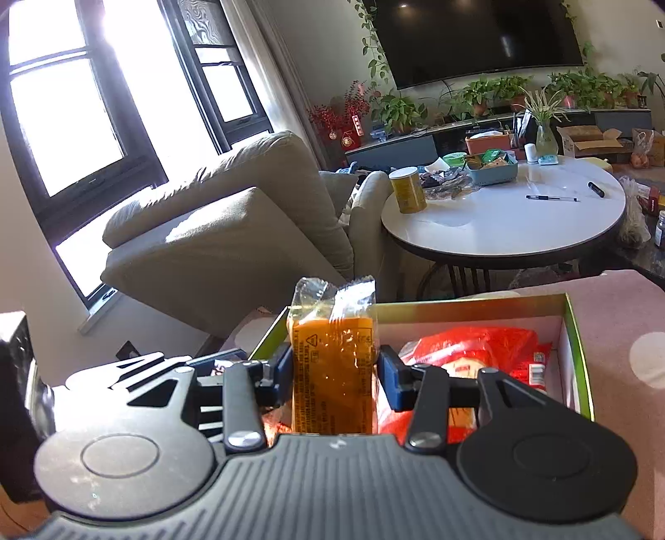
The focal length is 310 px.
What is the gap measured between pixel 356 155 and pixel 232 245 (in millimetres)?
1940

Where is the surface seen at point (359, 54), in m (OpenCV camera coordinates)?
(0.179, -1.691, 1.902)

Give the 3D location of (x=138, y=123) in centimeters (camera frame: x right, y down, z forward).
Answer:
(-91.3, -70.9, 108.2)

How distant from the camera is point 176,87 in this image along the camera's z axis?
4.508 ft

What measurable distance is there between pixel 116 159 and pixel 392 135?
5.918 ft

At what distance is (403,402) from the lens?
0.300 ft

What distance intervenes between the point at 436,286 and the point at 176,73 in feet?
6.045

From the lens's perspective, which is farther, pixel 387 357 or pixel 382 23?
pixel 382 23

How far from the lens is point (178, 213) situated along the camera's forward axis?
53.8cm

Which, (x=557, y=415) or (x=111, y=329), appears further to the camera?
(x=111, y=329)

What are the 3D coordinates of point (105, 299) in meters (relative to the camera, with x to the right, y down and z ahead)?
(-0.820, 0.081, 0.876)

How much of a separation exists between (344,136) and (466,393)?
7.741ft

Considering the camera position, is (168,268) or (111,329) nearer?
(168,268)

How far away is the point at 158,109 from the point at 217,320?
1290 mm

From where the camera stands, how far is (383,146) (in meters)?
2.101

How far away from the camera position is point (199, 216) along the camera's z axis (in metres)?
0.474

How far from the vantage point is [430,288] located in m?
1.199

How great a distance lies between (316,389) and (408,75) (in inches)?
95.54

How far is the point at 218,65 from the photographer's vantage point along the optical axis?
164.2cm

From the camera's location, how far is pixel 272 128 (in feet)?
7.212

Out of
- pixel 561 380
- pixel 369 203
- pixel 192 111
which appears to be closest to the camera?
pixel 561 380

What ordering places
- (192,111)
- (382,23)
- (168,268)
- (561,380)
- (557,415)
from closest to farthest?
(557,415) < (561,380) < (168,268) < (192,111) < (382,23)

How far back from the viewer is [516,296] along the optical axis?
21.7 centimetres
